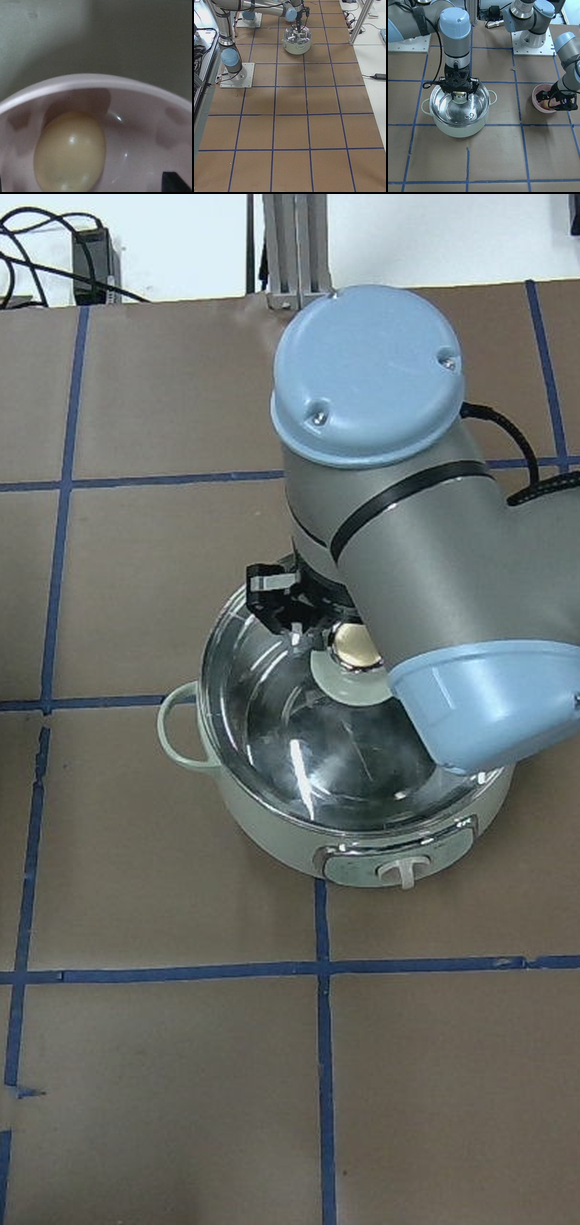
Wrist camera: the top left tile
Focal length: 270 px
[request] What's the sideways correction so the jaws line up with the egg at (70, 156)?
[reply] left 0.006 m
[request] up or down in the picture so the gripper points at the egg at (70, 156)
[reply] up
